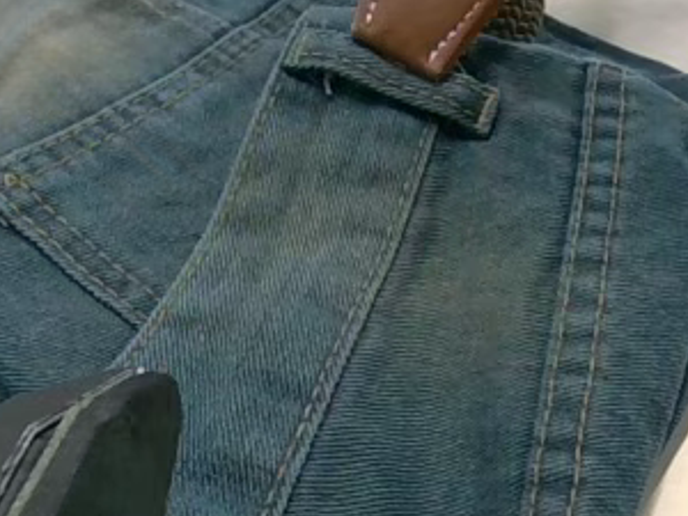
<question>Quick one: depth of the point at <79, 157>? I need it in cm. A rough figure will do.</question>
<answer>The camera is 23 cm from the point at <79, 157>.</answer>
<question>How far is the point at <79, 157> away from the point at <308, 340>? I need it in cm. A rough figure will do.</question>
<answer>They're about 8 cm apart.</answer>
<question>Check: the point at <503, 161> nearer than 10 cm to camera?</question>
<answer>No</answer>
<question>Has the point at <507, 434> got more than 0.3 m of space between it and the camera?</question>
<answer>No</answer>
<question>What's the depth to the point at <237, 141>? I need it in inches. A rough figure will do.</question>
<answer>9 in, roughly.</answer>
